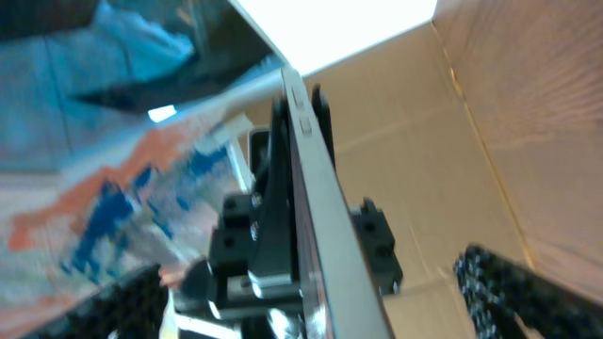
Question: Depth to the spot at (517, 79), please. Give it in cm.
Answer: Maybe 45.4cm.

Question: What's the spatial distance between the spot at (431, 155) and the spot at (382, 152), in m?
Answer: The distance is about 0.111m.

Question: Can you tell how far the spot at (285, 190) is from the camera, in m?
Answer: Close to 0.129m.

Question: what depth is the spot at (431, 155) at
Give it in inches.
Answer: 28.5in, roughly.

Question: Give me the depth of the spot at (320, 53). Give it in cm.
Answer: That's 75.1cm.

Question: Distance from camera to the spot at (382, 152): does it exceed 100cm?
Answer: no

